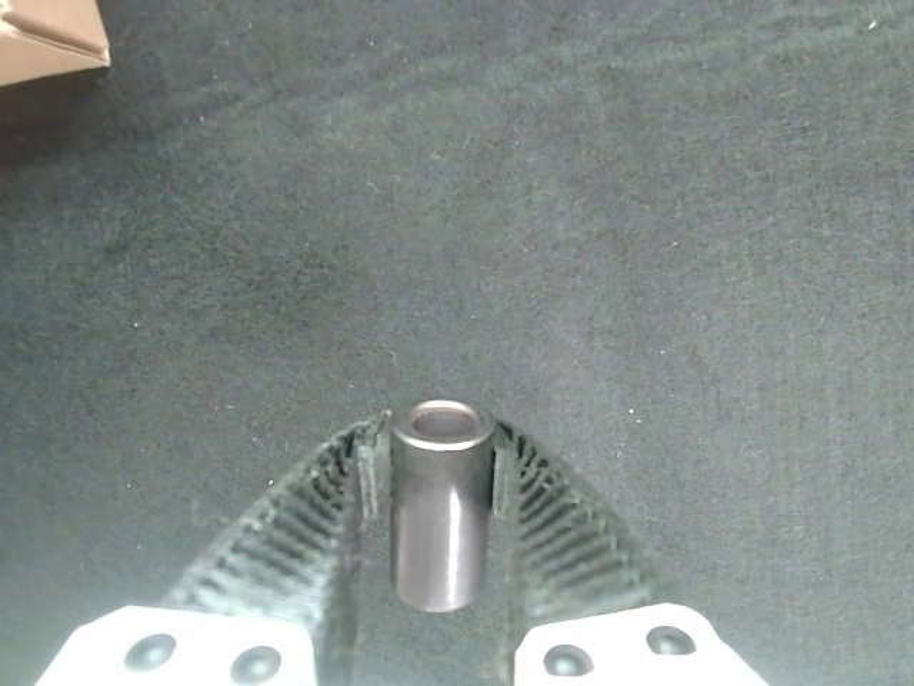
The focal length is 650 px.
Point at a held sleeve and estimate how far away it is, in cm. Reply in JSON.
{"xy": [439, 529], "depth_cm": 12.1}
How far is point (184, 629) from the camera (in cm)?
7.5
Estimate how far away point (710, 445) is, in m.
0.197
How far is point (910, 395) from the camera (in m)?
0.192
